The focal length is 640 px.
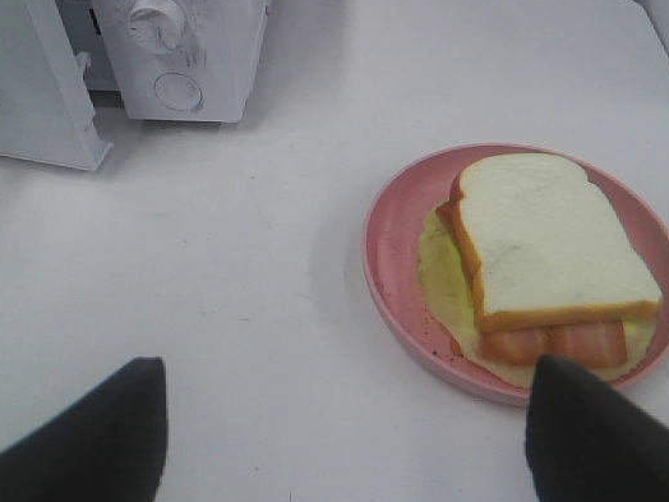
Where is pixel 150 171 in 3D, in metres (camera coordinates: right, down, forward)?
(-0.144, -0.062, 0.503)

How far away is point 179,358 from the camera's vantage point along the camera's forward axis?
1.302 feet

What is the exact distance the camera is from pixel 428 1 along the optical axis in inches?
26.04

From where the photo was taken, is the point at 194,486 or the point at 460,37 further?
the point at 460,37

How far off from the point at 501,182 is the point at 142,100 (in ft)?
0.93

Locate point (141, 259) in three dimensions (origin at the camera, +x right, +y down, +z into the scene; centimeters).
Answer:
(-13.4, 0.6, 44.7)

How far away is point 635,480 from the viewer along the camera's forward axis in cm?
8.4

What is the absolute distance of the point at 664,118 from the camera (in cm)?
54.1

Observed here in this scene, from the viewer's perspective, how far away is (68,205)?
1.578ft

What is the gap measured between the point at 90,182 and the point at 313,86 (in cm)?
20.8

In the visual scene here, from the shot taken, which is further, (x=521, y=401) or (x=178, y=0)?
(x=178, y=0)

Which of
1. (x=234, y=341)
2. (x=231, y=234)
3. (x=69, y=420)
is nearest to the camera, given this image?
(x=69, y=420)

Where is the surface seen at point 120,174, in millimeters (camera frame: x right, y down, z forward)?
(-166, -60, 501)

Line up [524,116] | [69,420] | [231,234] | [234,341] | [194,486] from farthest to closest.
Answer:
[524,116] > [231,234] > [234,341] > [194,486] > [69,420]

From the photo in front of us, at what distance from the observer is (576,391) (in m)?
0.10

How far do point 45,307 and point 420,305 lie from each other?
24.3cm

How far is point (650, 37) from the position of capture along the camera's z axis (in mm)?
617

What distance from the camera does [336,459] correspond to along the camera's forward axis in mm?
355

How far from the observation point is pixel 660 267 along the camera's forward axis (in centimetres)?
40.9

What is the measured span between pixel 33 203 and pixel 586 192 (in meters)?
0.39

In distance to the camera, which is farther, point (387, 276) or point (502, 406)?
point (387, 276)

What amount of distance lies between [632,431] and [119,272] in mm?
397

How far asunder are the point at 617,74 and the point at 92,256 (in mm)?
476
